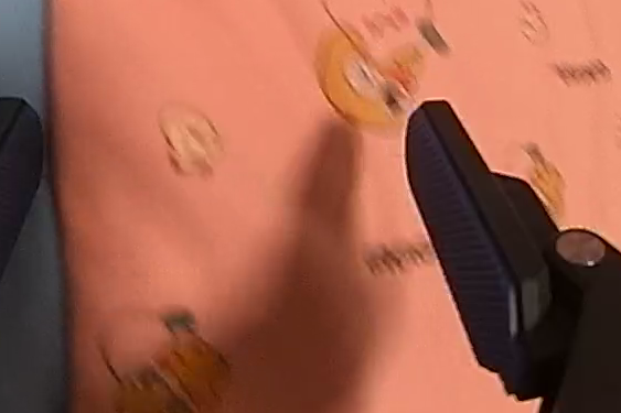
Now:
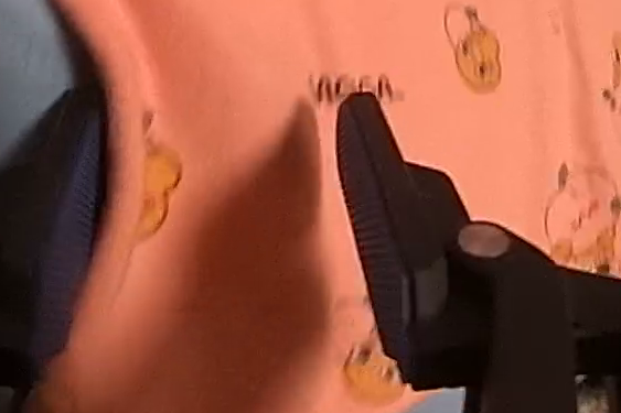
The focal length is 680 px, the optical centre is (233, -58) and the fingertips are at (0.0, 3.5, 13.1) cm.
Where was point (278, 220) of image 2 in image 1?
[321, 385]
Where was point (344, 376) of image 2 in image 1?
out of view
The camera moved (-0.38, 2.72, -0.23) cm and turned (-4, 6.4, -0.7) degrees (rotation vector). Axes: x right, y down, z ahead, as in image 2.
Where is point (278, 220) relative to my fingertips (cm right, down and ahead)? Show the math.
Same point in image 1: (321, 385)
Lens distortion: too large to triangulate
Depth ≈ 12.1 cm
Right of the camera ≈ 0.8 cm
Down from the camera ≈ 5.3 cm
From the fingertips = (right, down, depth) - fingertips = (0.8, 5.3, 12.1) - (0.0, 3.5, 13.1) = (0.8, 1.8, -1.0) cm
Between the fingers? maybe
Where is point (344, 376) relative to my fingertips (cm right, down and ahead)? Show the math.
Same point in image 1: out of view, so can't triangulate
Depth ≈ 11.6 cm
Right of the camera ≈ 2.3 cm
Down from the camera ≈ 8.8 cm
From the fingertips = (right, down, depth) - fingertips = (2.3, 8.8, 11.6) - (0.0, 3.5, 13.1) = (2.3, 5.3, -1.5) cm
Between the fingers? no
